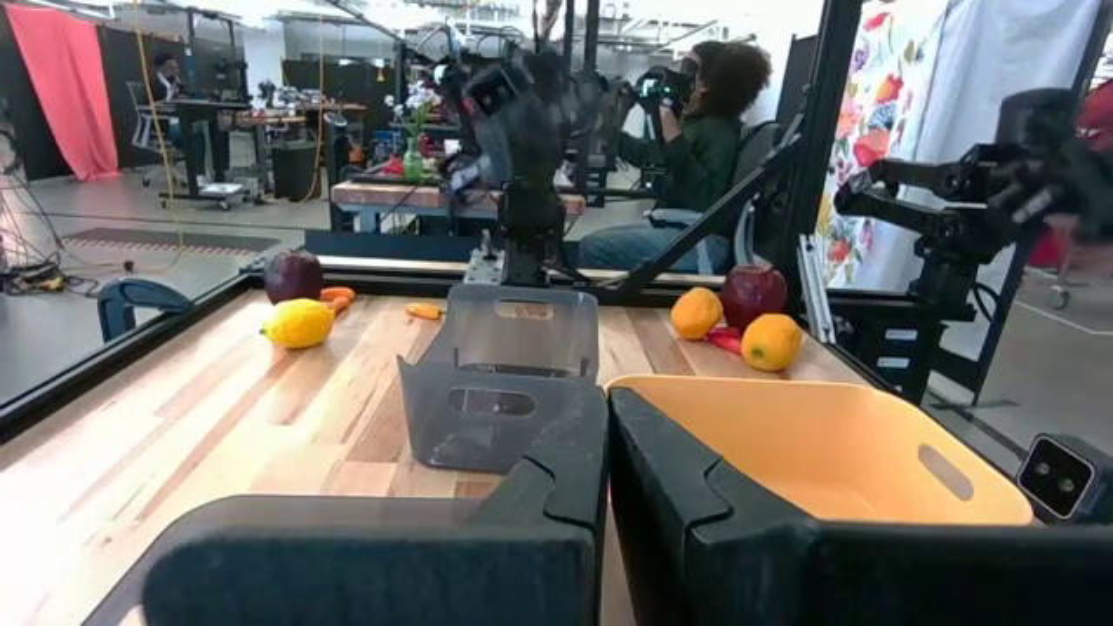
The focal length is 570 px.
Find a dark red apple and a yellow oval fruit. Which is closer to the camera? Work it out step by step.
Dark red apple: pixel (755, 287), depth ≈ 66.8 cm
Yellow oval fruit: pixel (771, 338), depth ≈ 59.2 cm
Comparison: 59.2 < 66.8
Closer: yellow oval fruit
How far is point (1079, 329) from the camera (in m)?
3.674
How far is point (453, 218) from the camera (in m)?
1.771
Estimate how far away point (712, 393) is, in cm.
35.9
